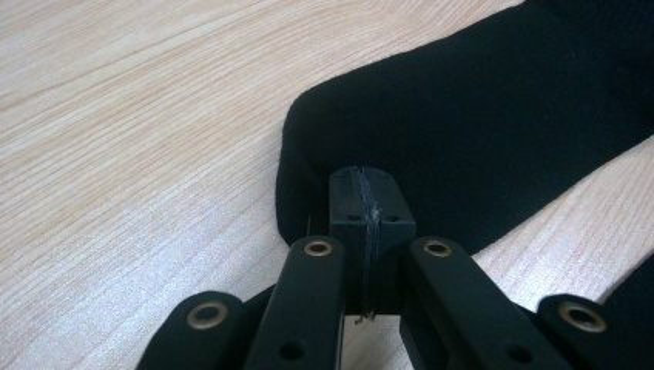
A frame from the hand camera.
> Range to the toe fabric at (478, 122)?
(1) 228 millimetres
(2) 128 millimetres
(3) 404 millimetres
2
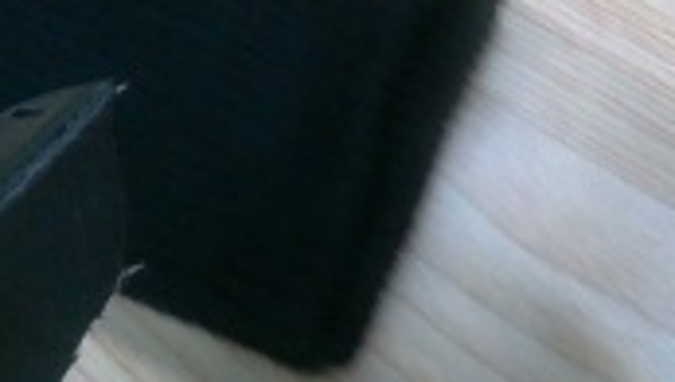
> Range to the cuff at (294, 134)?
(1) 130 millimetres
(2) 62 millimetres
1
